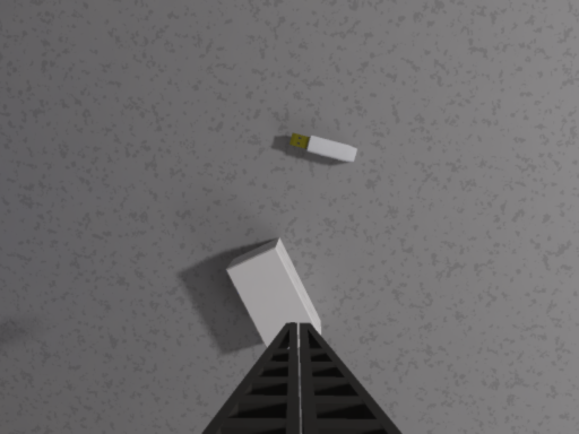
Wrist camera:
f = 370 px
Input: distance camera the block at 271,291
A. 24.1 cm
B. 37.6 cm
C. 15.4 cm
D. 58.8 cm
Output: A
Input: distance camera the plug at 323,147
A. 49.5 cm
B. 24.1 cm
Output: B
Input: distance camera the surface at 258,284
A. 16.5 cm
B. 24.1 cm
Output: B
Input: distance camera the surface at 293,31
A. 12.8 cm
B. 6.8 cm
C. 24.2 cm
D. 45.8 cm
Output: C
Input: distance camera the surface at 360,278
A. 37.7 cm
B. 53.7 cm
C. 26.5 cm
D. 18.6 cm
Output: C
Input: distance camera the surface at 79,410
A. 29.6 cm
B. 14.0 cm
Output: A
